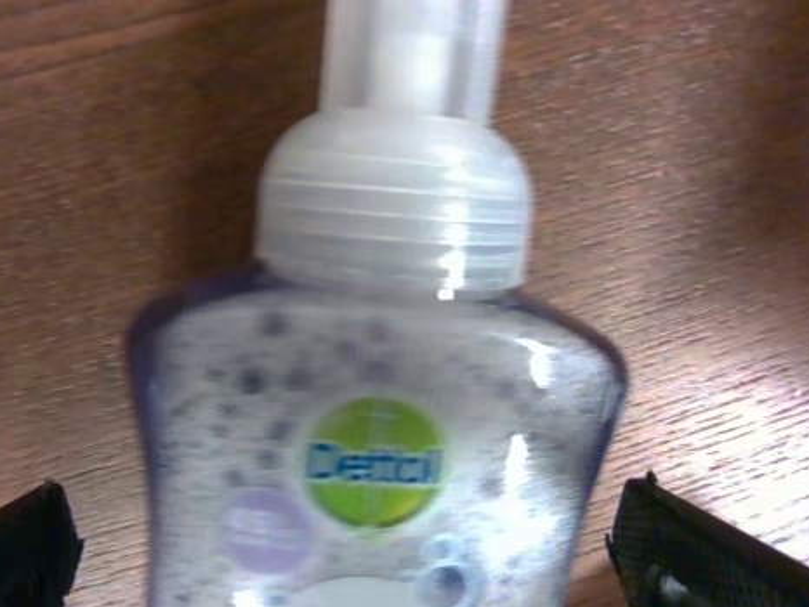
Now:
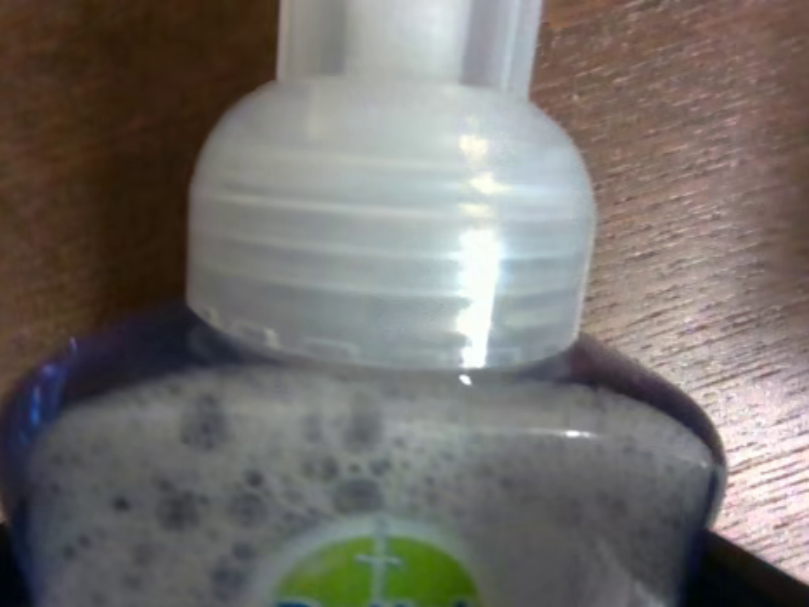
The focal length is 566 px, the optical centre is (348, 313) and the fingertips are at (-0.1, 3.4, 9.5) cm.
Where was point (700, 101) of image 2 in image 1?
[630, 127]
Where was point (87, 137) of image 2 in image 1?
[176, 151]
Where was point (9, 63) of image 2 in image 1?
[123, 98]
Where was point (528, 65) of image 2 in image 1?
[486, 104]
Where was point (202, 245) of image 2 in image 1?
[269, 214]
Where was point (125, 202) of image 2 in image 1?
[201, 199]
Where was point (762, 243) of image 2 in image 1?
[685, 235]
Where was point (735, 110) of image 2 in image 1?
[657, 134]
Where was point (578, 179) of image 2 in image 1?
[522, 176]
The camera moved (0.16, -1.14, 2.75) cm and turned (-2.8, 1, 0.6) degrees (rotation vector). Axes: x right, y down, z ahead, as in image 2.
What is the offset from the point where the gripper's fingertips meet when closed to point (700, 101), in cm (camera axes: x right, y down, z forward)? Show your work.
Same point in image 1: (630, 127)
Lens distortion: small
Without the rotation = (630, 127) rotated by (2.8, -1, -0.6) degrees = (620, 95)
Disparity in x = 620 - 700 = -80 px
Pixels from centre = 620 - 348 = 272 px
Depth = (focal length * move right - pixels from centre * move ahead) / disparity = (566 * 0.16 - 272 * 2.75) / (-80) = (90.56 - 748) / (-80) = -657.44 / (-80) = 8.2 cm
Right of the camera = (x - centre x) * depth / focal length = (700 - 348) * 8.2 / 566 = 5.1 cm
Down from the camera = (y - centre y) * depth / focal length = (101 - 313) * 8.2 / 566 = -3.1 cm
Offset = (right, down, depth) - fingertips = (5.1, -3.1, 8.2) - (-0.1, 3.4, 9.5) = (5.2, -6.5, -1.3) cm
Between the fingers? no
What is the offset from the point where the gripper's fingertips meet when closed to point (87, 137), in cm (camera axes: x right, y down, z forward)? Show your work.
Same point in image 1: (176, 151)
Lens distortion: small
Without the rotation = (176, 151) rotated by (2.8, -1, -0.6) degrees = (161, 122)
Disparity in x = 161 - 87 = 74 px
Pixels from centre = 161 - 348 = -187 px
Depth = (focal length * move right - pixels from centre * move ahead) / disparity = (566 * 0.16 - (-187) * 2.75) / 74 = (90.56 - (-514.25)) / 74 = 604.81 / 74 = 8.2 cm
Right of the camera = (x - centre x) * depth / focal length = (87 - 348) * 8.2 / 566 = -3.8 cm
Down from the camera = (y - centre y) * depth / focal length = (137 - 313) * 8.2 / 566 = -2.5 cm
Offset = (right, down, depth) - fingertips = (-3.8, -2.5, 8.2) - (-0.1, 3.4, 9.5) = (-3.7, -5.9, -1.3) cm
Between the fingers? no
